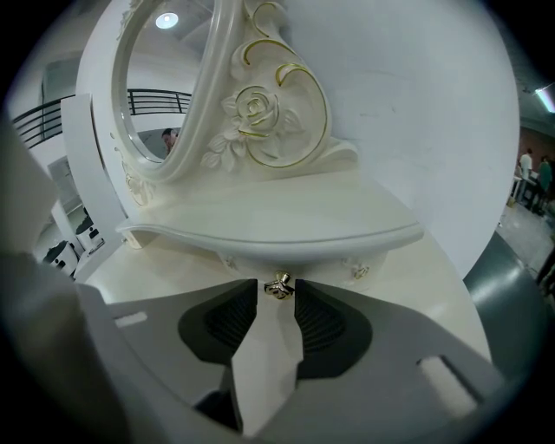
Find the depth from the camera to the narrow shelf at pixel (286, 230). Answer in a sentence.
Seen from the camera, the narrow shelf at pixel (286, 230) lies at a depth of 8.4 cm.
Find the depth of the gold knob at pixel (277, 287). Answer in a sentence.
Seen from the camera, the gold knob at pixel (277, 287) lies at a depth of 10.0 cm.
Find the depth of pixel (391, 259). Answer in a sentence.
Seen from the camera, pixel (391, 259) lies at a depth of 12.7 cm.
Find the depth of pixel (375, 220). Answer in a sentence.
Seen from the camera, pixel (375, 220) lies at a depth of 7.0 cm.
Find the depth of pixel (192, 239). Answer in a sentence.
Seen from the camera, pixel (192, 239) lies at a depth of 10.7 cm.
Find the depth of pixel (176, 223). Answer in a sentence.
Seen from the camera, pixel (176, 223) lies at a depth of 14.4 cm.
